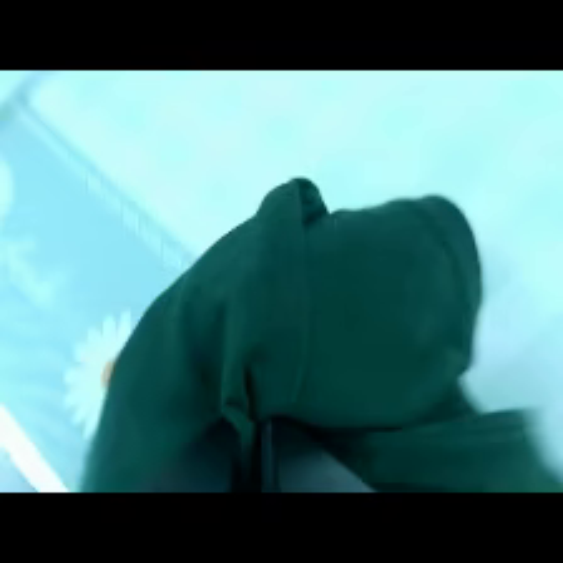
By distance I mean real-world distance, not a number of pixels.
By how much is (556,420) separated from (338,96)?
331 mm

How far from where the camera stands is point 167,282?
545 mm

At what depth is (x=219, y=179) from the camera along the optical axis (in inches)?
21.92

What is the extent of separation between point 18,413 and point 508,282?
460mm

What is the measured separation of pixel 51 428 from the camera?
54.9 cm

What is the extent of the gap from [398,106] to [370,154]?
0.049m

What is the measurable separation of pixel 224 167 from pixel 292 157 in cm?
6.9

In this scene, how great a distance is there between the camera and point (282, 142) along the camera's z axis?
0.539m

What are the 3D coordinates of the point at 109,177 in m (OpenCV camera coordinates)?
(-0.144, -0.145, 0.615)

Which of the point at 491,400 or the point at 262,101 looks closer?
the point at 491,400

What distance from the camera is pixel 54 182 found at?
646 mm

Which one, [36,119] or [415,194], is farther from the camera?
[36,119]

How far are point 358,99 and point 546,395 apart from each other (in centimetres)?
29.9

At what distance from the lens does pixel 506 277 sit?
0.426 m

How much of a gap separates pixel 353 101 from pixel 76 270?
31.7 cm

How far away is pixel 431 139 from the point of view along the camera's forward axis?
0.483 metres

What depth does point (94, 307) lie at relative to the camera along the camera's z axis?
57.2 cm

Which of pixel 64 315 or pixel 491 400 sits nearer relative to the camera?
pixel 491 400

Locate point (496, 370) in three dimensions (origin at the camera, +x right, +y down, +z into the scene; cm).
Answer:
(17.8, 4.1, 40.9)

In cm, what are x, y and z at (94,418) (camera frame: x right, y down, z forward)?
(-14.0, 9.8, 53.6)

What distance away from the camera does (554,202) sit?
43.0cm
